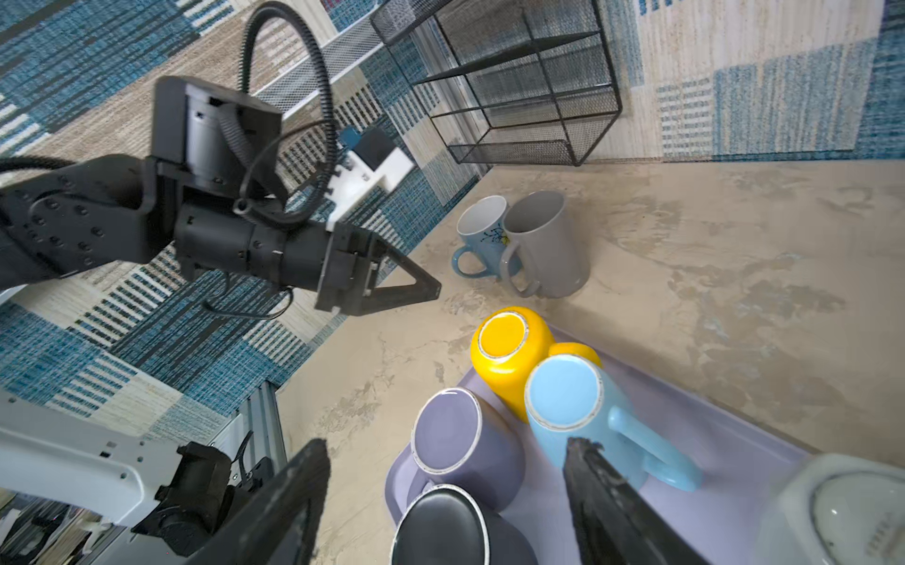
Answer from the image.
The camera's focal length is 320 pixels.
**By how much, and which way, is the grey ceramic mug at column 551, row 226 off to the side of the gripper? Answer in cm.**
12.3 cm to the right

**Would you say the blue mug at column 576, row 405 is less than 20 cm from the gripper's fingertips? Answer yes or no.**
yes

**Along the gripper's pointing direction, would the grey ceramic mug at column 551, row 226 lie beyond a 50 cm advance? Answer yes or no.**
no

